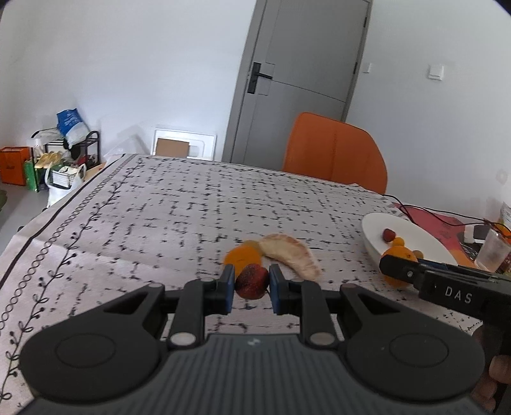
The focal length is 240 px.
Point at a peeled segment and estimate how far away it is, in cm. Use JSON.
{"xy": [281, 247], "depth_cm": 28.5}
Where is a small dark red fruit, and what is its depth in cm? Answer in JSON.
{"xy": [251, 284], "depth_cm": 12.9}
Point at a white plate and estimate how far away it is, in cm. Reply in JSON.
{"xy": [375, 222], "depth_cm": 37.5}
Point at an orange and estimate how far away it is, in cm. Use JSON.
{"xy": [396, 251], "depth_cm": 19.2}
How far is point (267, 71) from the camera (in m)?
1.457
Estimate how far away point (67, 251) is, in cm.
20.2
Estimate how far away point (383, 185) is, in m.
0.849
